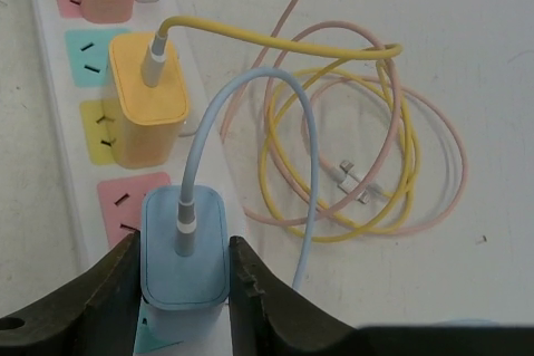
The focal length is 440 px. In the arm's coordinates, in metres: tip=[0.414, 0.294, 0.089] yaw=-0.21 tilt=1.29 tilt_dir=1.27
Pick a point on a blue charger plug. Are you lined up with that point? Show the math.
Blue charger plug: at (185, 289)
Spot straight below the gripper: (185, 247)
Offset right in the image ≈ -0.002 m
Offset up in the image ≈ -0.016 m
Image right, in the arm's axes = (cos(yaw), sin(yaw)) = (cos(-0.21), sin(-0.21)) = (0.978, -0.208)
Image up, in the arm's axes = (-sin(yaw), cos(yaw)) = (0.208, 0.978)
Move = offset right × image right + offset up × image up = -0.002 × (0.978, -0.208) + (-0.016) × (0.208, 0.978) = (-0.005, -0.015) m
Goal = tip + move = (0.414, 0.294) + (-0.005, -0.015) = (0.409, 0.279) m
Distance to move = √((-0.005)² + (-0.015)²) = 0.016 m
Lined up (within 0.02 m)? 0.016 < 0.02, so yes
